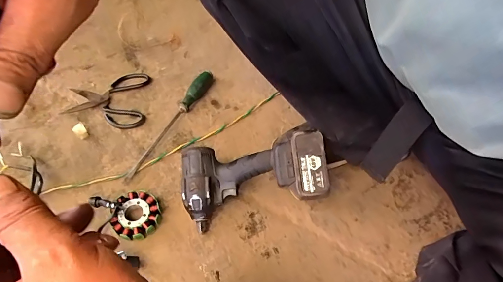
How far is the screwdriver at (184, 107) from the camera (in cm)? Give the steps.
Edge pixels: (208, 71), (129, 180)
Actual span across the line of sight ≈ 27.8 cm
Apparent span = √((208 - 129)² + (180 - 71)²) = 135 px
Focal length ≈ 330 px
Depth = focal length · actual span / apparent span = 330 · 27.8 / 135 = 68.0 cm
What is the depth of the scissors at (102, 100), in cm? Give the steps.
Edge pixels: (61, 113), (144, 114)
Actual span across the line of sight ≈ 18.0 cm
Apparent span = √((144 - 61)² + (114 - 113)²) = 83 px
Depth = focal length · actual span / apparent span = 330 · 18.0 / 83 = 71.6 cm
